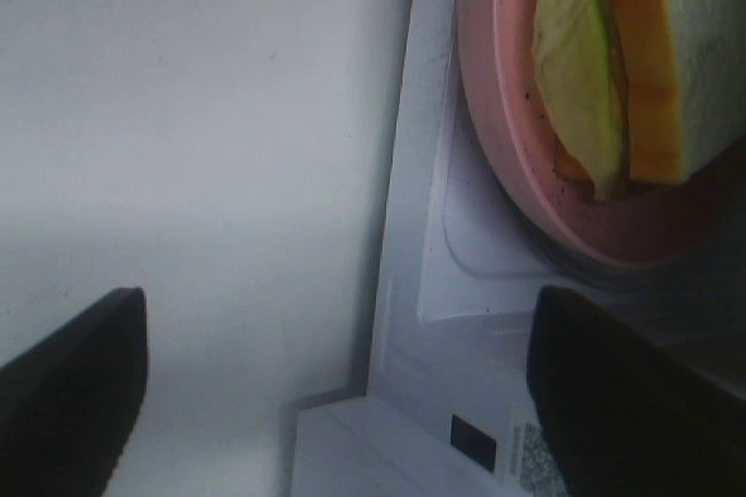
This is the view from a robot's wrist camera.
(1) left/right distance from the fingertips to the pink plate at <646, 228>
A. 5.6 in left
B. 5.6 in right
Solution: B
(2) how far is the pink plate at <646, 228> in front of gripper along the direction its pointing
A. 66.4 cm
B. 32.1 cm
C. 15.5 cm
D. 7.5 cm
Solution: C
